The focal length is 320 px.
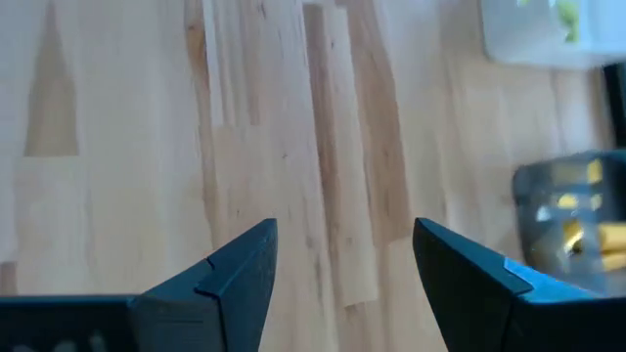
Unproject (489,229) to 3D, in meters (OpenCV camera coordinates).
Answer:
(0.183, 0.056, 0.338)

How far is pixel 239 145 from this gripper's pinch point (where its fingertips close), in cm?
17.9

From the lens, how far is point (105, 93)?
237mm

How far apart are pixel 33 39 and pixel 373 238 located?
0.308 m

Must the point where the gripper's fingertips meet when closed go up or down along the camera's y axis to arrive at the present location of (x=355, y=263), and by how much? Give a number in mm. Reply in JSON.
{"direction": "down", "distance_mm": 60}

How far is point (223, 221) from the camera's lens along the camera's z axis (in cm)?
25.5

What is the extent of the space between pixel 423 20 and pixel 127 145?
1.015 feet

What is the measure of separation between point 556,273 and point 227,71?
37.0 cm

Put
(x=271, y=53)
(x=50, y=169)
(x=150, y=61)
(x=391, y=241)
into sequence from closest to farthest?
(x=50, y=169) < (x=150, y=61) < (x=271, y=53) < (x=391, y=241)

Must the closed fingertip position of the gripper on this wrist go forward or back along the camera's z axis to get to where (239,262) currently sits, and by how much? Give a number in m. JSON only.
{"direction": "back", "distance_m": 0.037}

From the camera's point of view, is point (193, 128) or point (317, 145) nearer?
point (193, 128)

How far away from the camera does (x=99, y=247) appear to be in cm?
22.6

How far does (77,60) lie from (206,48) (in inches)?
3.68

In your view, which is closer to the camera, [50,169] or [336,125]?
[50,169]

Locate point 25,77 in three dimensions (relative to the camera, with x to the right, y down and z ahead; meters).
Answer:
(-0.208, -0.070, 0.222)

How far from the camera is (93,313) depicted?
3.4 cm

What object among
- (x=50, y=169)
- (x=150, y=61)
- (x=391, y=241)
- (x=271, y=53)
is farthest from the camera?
(x=391, y=241)

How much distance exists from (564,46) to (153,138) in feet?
1.288

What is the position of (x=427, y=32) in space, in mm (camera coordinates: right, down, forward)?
(116, -154, 336)

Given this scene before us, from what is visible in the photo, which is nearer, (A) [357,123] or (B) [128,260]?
(B) [128,260]

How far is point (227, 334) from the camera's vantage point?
0.062m

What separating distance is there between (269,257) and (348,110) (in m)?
0.228

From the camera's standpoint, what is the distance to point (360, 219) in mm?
292

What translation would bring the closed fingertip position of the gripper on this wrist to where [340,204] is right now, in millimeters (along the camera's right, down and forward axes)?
(9, 7, 179)

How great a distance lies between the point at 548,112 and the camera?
0.381m

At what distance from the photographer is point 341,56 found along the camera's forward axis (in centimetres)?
30.2

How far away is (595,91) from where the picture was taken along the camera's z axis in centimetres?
41.0
